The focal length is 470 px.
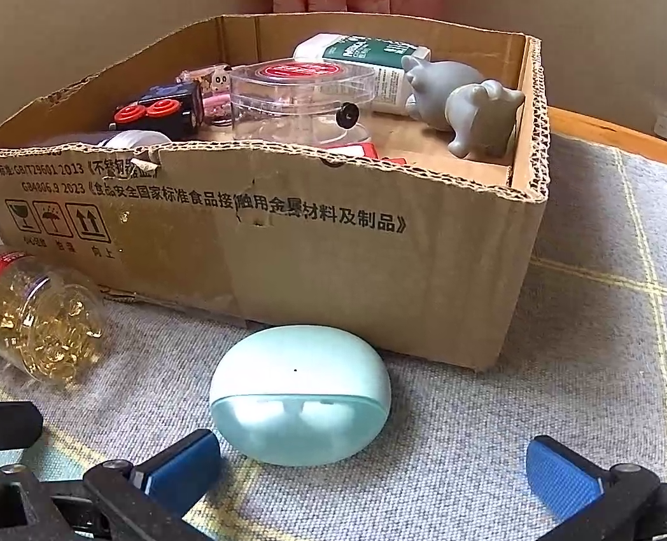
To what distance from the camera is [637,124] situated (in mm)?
1103

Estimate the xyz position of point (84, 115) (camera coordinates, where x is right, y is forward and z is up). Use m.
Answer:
(-0.151, 0.248, 0.097)

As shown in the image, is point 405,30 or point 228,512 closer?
point 228,512

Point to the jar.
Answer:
(24,315)

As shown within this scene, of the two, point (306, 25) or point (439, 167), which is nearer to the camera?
point (439, 167)

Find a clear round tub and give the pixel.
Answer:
[301, 98]

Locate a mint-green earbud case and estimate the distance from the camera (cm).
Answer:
(300,394), 13.5 cm

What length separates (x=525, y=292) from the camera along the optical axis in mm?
197

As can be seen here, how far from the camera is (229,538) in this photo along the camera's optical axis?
4.93 inches

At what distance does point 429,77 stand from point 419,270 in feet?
0.533

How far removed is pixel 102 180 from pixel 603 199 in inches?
10.53

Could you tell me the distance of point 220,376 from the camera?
14.6cm

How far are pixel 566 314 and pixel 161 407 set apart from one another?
0.169 meters

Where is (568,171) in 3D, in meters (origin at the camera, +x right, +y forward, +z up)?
(0.151, 0.279, 0.069)

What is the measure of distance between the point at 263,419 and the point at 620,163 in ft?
0.998

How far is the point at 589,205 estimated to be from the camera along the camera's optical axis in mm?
250

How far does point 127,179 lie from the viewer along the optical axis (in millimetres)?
150

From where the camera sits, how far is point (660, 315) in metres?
0.184

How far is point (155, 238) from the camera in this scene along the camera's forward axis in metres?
0.166

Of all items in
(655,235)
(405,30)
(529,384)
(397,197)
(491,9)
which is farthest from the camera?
(491,9)
